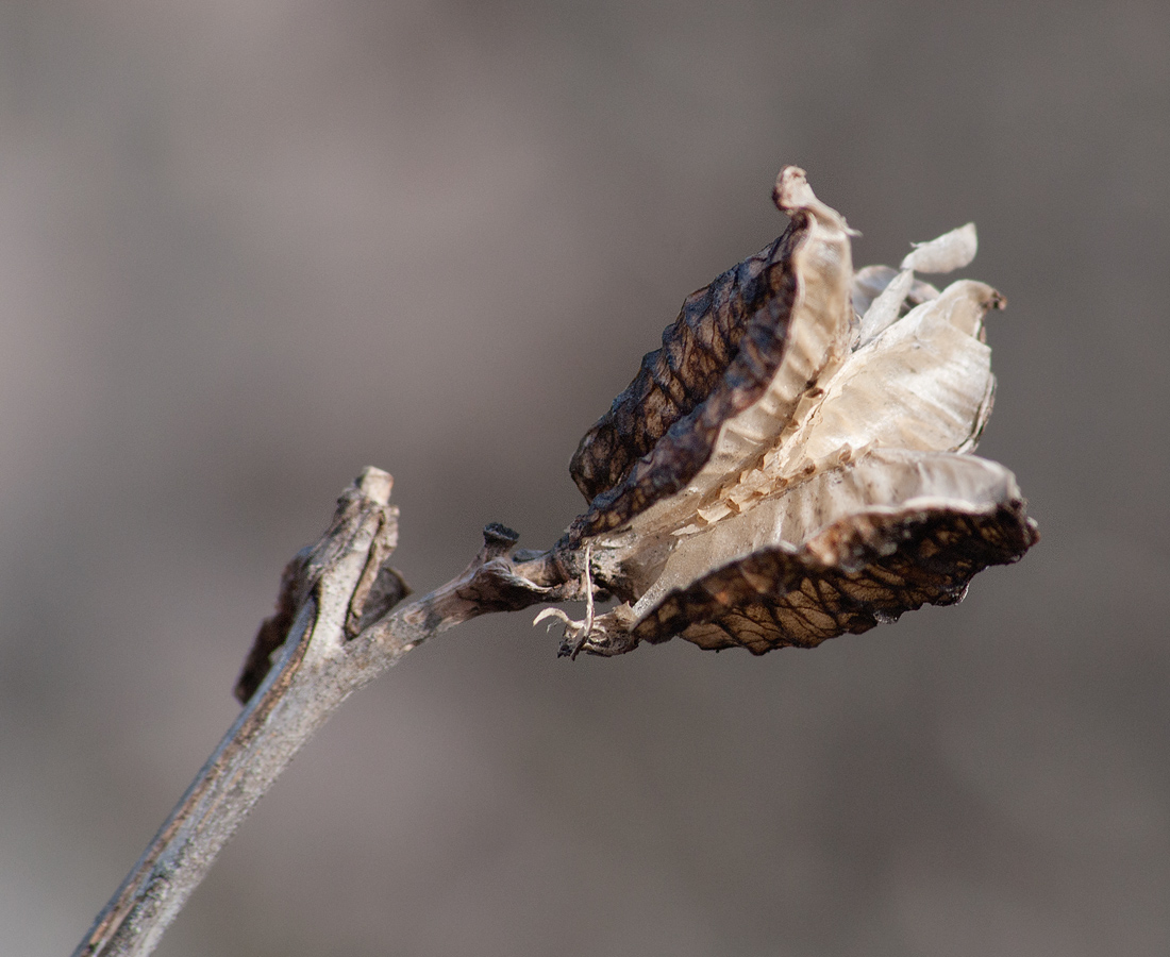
lens-to-dried flower husk distance (centimeters) = 5.5
width of the dried flower husk in scene (centimeters) = 1.7
the dried flower husk length estimate (centimeters) = 2.5
